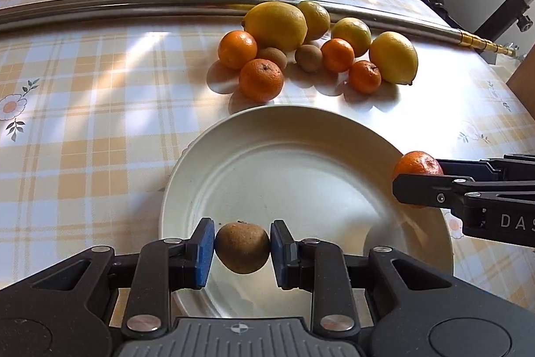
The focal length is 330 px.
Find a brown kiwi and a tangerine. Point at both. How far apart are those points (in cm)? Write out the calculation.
Brown kiwi: at (242, 247), depth ≈ 13.6 cm
Tangerine: at (415, 161), depth ≈ 19.1 cm
Difference in the image plane ≈ 11.7 cm
Depth difference = 19.1 - 13.6 = 5.5 cm
Total distance = √(difference in the image plane² + depth difference²) = √(11.7² + 5.5²) = 12.9 cm
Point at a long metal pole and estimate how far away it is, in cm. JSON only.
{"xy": [71, 10], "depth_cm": 29.7}
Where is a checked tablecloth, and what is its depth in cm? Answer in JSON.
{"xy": [27, 137], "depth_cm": 21.5}
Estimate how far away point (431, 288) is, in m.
0.07
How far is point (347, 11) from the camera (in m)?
0.39
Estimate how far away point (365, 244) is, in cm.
21.1
